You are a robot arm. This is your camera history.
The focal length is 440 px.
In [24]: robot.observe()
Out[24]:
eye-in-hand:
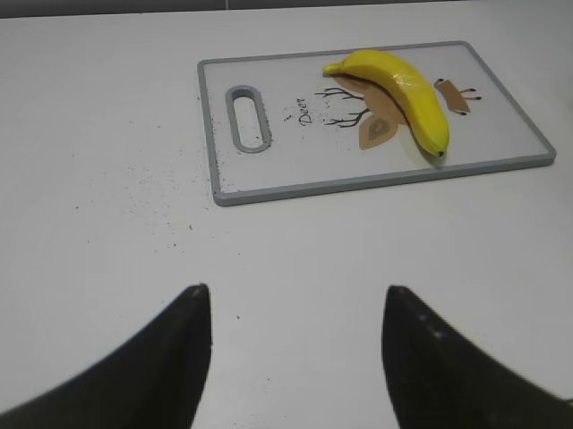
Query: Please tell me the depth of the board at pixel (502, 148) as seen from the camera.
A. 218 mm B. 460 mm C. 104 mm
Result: B.
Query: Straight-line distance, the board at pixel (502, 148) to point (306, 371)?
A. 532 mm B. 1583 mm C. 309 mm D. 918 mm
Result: C.
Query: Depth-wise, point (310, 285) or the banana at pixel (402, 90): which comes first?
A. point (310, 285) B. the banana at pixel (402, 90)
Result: A.
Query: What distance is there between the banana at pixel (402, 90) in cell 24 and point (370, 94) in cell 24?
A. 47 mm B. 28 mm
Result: A.
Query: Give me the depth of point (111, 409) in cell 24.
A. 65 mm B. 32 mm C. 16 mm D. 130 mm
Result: A.
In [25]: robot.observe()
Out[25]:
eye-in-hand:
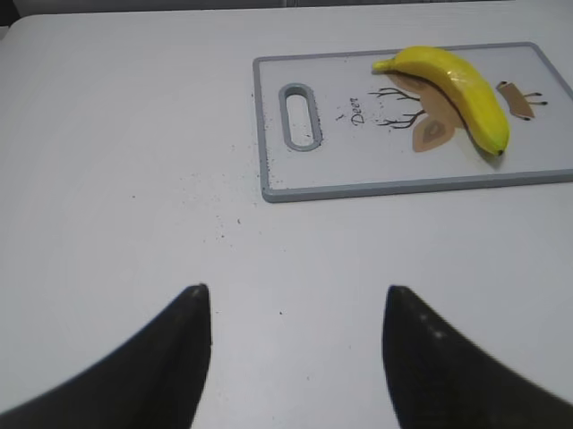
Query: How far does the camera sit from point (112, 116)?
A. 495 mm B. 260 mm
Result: A.
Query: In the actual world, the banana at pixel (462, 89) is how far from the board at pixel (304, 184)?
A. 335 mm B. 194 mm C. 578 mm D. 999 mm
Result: B.
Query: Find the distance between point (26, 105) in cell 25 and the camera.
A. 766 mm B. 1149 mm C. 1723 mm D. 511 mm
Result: D.
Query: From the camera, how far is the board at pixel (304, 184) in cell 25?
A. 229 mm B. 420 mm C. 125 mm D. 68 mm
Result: B.
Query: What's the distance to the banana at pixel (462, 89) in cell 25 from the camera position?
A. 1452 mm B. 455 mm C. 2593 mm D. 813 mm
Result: B.
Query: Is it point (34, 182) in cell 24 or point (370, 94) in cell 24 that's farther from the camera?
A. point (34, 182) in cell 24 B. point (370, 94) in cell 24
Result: B.
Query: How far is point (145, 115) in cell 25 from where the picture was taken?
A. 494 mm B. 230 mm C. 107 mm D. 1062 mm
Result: A.
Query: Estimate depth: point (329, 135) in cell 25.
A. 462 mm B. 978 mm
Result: A.
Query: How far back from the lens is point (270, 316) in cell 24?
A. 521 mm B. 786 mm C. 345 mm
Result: C.
